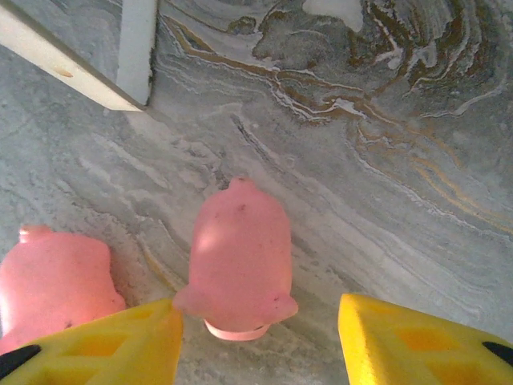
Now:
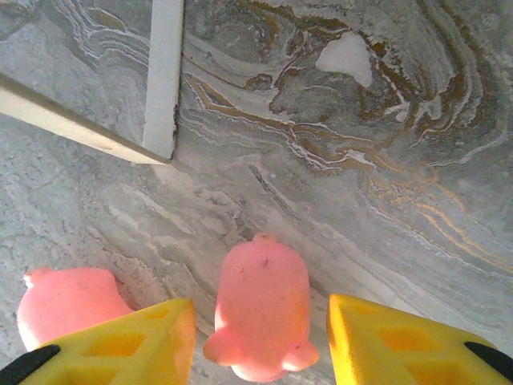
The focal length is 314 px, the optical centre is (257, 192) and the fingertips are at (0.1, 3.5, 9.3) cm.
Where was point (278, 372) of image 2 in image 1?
[253, 325]
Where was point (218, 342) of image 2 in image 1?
[190, 294]
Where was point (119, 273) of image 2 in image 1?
[90, 229]
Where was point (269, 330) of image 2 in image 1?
[245, 280]
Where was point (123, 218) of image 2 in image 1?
[94, 171]
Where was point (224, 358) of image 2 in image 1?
[195, 312]
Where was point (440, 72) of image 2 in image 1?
[436, 16]
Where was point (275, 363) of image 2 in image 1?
[250, 316]
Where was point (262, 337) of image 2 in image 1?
[237, 289]
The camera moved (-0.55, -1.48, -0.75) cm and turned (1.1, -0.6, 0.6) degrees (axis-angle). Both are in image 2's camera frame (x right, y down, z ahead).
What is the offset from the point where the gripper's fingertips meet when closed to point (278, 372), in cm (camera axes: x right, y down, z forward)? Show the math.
In image 1: (253, 325)
Lens distortion: small
Without the rotation = (253, 325) rotated by (-1.1, 0.6, -0.6) degrees = (258, 332)
Shift in y = 332 - 372 = -40 px
Pixels from centre = 332 - 192 = 140 px
Depth = (focal length × move down - pixels from centre × move ahead) / shift = (314 × (-1.48) - 140 × (-0.75)) / (-40) = (-464.72 - (-105)) / (-40) = -359.72 / (-40) = 9.0 cm
Right of the camera = (x - centre x) × depth / focal length = (278 - 257) × 9.0 / 314 = 0.6 cm
Down from the camera = (y - centre y) × depth / focal length = (372 - 192) × 9.0 / 314 = 5.2 cm
From the fingertips = (right, down, depth) - fingertips = (0.6, 5.2, 9.0) - (0.1, 3.5, 9.3) = (0.5, 1.7, -0.3) cm
If I closed now, would that point be between the fingertips? maybe
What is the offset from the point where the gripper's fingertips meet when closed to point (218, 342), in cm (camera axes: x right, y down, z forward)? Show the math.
In image 1: (190, 294)
Lens distortion: small
Without the rotation = (190, 294) rotated by (-1.1, 0.6, -0.6) degrees = (194, 301)
Shift in y = 301 - 342 = -41 px
Pixels from centre = 301 - 192 = 109 px
Depth = (focal length × move down - pixels from centre × move ahead) / shift = (314 × (-1.48) - 109 × (-0.75)) / (-41) = (-464.72 - (-81.75)) / (-41) = -382.97 / (-41) = 9.3 cm
Right of the camera = (x - centre x) × depth / focal length = (218 - 257) × 9.3 / 314 = -1.2 cm
Down from the camera = (y - centre y) × depth / focal length = (342 - 192) × 9.3 / 314 = 4.4 cm
From the fingertips = (right, down, depth) - fingertips = (-1.2, 4.4, 9.3) - (0.1, 3.5, 9.3) = (-1.3, 0.9, 0.0) cm
If I closed now, would that point be between the fingertips? yes
